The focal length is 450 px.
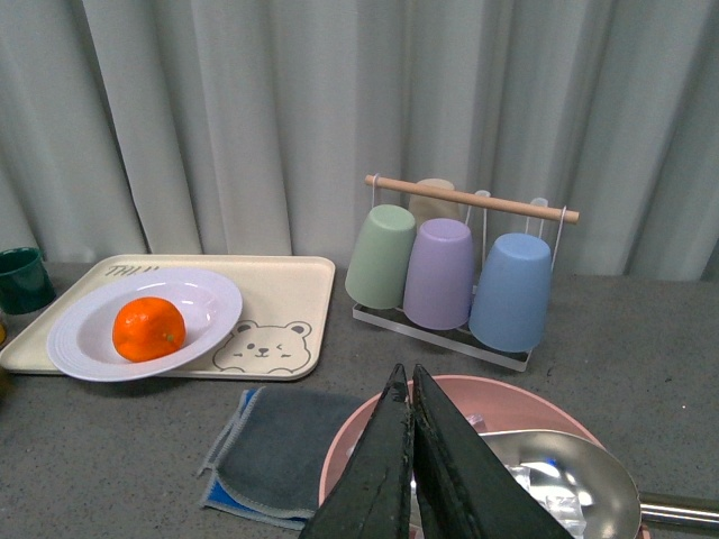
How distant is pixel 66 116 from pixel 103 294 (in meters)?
0.250

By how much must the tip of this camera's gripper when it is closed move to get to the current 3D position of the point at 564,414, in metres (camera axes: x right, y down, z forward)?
(0.142, 0.080, 0.225)

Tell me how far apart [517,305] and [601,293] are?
0.958 ft

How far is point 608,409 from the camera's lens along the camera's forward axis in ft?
1.528

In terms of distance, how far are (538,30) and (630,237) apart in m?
0.334

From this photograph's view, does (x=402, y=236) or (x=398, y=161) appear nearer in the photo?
(x=402, y=236)

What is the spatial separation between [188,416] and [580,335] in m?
0.480

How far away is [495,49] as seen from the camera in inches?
22.55

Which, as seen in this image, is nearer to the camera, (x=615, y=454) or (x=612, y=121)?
(x=615, y=454)

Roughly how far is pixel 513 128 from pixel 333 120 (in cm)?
26.0

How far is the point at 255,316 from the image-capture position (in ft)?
2.001

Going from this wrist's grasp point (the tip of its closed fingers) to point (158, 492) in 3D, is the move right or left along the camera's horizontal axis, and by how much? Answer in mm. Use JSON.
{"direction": "left", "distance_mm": 184}

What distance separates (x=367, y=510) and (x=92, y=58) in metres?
0.712

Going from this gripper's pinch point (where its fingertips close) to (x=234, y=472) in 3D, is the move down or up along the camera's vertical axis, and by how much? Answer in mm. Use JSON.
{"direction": "down", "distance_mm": 151}

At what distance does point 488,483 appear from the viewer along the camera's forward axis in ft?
0.219

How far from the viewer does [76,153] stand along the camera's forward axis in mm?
637

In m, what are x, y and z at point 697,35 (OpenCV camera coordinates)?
(0.401, -0.286, 0.529)

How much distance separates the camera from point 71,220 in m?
0.707

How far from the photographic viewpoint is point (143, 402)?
18.86 inches

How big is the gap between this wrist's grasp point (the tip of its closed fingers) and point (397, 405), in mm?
16

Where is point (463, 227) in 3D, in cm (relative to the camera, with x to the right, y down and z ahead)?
(11.0, -5.1, 47.6)

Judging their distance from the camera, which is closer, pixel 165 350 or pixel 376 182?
pixel 165 350

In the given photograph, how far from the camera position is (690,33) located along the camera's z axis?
20.84 inches

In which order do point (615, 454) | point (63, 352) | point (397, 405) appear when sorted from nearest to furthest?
point (397, 405) → point (615, 454) → point (63, 352)

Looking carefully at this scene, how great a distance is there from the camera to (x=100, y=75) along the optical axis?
599mm

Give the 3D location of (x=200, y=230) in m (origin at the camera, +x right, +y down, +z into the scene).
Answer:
(-0.262, -0.073, 0.732)

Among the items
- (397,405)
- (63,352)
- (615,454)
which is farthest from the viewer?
(63,352)
